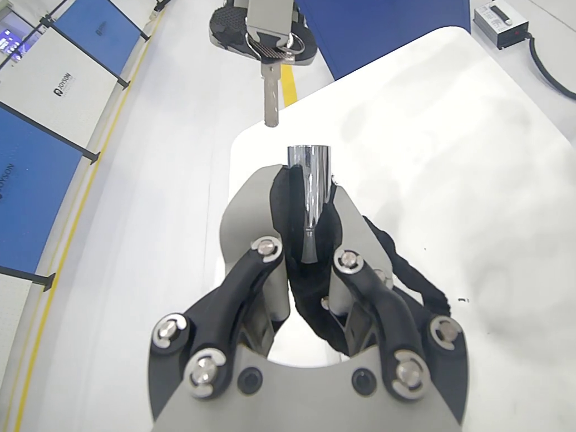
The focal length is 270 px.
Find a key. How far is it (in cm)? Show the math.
Position in the image: (270, 96)
Opposite edges: (270, 64), (270, 127)
Size in the image = 127 − 64 = 63 px
Physical size ≈ 3.3 cm
Depth = focal length × physical size ÷ size in the image = 270 × 3.3 ÷ 63 = 14.1 cm
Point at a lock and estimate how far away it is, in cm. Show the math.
Position in the image: (310, 196)
Opposite edges: (308, 144), (313, 262)
Size in the image = √((313 − 308)² + (262 − 144)²) = 118 px
Physical size ≈ 5.0 cm
Depth = focal length × physical size ÷ size in the image = 270 × 5.0 ÷ 118 = 11.4 cm
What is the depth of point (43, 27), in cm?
281.5
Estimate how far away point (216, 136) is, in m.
1.91
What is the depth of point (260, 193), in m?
0.10
